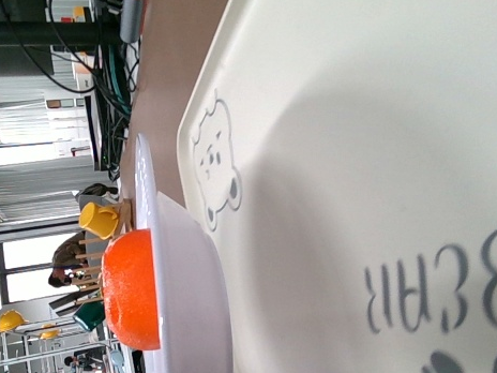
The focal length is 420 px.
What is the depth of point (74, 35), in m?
0.767
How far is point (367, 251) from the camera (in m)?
0.185
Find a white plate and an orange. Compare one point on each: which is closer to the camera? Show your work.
White plate: at (370, 118), depth ≈ 17.0 cm
Orange: at (130, 300), depth ≈ 20.1 cm
Compare the depths: 17.0 < 20.1
Answer: white plate
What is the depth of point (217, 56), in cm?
30.6
